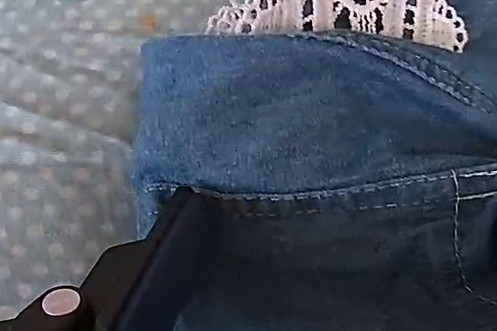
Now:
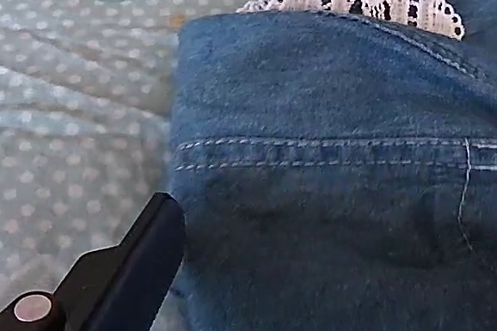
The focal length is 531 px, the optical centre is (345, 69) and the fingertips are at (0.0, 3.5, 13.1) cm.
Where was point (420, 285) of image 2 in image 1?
out of view
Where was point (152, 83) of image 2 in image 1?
[117, 100]
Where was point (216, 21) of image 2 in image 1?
[180, 44]
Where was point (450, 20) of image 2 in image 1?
[451, 25]
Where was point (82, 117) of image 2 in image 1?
[39, 143]
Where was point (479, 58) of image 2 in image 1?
[477, 73]
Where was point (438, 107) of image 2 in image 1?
[427, 134]
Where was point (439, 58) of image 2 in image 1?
[433, 82]
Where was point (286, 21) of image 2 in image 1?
[259, 49]
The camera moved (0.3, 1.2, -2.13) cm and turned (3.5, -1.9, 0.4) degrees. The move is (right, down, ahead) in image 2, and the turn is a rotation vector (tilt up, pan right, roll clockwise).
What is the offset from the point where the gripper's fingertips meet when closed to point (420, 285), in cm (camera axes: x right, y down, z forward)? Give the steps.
In image 1: out of view, so can't triangulate
Estimated depth ≈ 11.1 cm
Right of the camera ≈ 1.7 cm
Down from the camera ≈ 4.8 cm
From the fingertips = (right, down, depth) - fingertips = (1.7, 4.8, 11.1) - (0.0, 3.5, 13.1) = (1.7, 1.3, -2.0) cm
Between the fingers? yes
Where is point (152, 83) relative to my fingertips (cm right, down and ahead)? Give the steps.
In image 1: (117, 100)
Lens distortion: noticeable, but triangulation still works here
Without the rotation = (117, 100) rotated by (-3.5, 1.9, -0.4) degrees = (137, 134)
Shift in y = 134 - 83 = 51 px
Pixels from centre = 134 - 69 = 65 px
Depth = (focal length * move down - pixels from centre * move ahead) / shift = (531 * 1.2 - 65 * (-2.13)) / 51 = (637.2 - (-138.45)) / 51 = 775.65 / 51 = 15.2 cm
Right of the camera ≈ -5.8 cm
Down from the camera ≈ 0.4 cm
From the fingertips = (right, down, depth) - fingertips = (-5.8, 0.4, 15.2) - (0.0, 3.5, 13.1) = (-5.8, -3.1, 2.1) cm
Between the fingers? no
